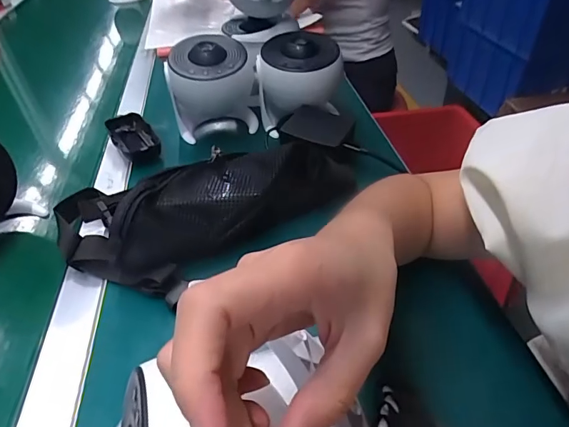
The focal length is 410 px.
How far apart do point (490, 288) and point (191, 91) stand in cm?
42.2

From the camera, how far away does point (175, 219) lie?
0.395 m

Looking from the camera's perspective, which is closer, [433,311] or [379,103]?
[433,311]

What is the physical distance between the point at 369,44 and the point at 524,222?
98.0 cm

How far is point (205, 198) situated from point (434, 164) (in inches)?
30.69

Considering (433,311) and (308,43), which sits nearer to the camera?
(433,311)

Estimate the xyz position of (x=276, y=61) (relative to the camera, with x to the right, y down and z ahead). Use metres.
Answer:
(-0.010, -0.194, 0.531)

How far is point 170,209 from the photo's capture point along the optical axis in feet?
1.307

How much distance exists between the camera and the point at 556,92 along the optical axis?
1.717 m

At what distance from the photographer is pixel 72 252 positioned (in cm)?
40.6

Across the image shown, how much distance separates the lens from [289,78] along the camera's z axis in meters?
0.533

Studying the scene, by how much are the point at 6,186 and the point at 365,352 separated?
447 mm

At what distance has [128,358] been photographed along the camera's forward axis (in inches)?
13.38

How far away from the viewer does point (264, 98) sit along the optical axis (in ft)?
1.928

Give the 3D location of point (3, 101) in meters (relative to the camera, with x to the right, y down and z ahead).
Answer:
(-0.864, -0.346, 1.285)

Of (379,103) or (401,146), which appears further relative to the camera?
(379,103)

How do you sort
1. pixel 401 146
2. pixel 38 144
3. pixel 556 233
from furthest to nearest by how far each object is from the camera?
pixel 38 144 > pixel 401 146 > pixel 556 233

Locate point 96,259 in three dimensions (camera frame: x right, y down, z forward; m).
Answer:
(-0.179, 0.044, 0.398)

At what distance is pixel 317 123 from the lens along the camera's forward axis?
20.14 inches

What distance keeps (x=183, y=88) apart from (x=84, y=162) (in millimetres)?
215

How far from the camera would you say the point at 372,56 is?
1.138 metres

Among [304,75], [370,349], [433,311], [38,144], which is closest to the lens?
[370,349]

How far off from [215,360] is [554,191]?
225mm
